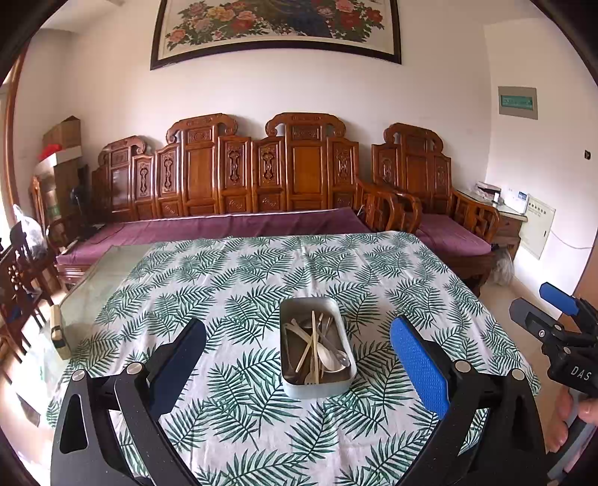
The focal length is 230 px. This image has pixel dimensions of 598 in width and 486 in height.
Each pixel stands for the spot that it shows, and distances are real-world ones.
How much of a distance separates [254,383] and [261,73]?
5.384 ft

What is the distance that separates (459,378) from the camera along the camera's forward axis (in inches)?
2.41

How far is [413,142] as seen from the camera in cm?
137.4

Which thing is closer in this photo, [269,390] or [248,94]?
[269,390]

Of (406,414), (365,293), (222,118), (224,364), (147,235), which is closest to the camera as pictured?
(406,414)

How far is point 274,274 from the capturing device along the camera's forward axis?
0.656 metres

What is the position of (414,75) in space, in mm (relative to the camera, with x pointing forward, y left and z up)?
(1176, -874, 1350)

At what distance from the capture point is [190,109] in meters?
1.215

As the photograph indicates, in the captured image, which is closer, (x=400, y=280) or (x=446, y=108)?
(x=400, y=280)

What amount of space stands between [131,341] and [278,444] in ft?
1.283

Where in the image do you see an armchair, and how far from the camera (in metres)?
(429, 179), 1.458 metres

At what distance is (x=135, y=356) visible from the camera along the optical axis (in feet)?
1.203

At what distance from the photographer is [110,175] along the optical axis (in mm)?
1270

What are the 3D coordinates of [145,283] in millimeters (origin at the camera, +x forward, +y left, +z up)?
(591, 472, -88)

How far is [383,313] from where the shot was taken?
0.514m

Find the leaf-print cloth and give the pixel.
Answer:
[239, 276]

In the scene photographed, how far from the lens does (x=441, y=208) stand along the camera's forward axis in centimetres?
151.2

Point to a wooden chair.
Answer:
(22, 283)

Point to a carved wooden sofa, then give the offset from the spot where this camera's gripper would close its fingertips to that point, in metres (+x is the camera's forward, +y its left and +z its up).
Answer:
(232,175), offset (1.252, 0.428, 0.545)

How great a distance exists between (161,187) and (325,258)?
4.273 ft

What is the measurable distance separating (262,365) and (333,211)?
118.9 cm

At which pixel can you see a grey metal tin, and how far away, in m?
(287, 385), 0.312 m
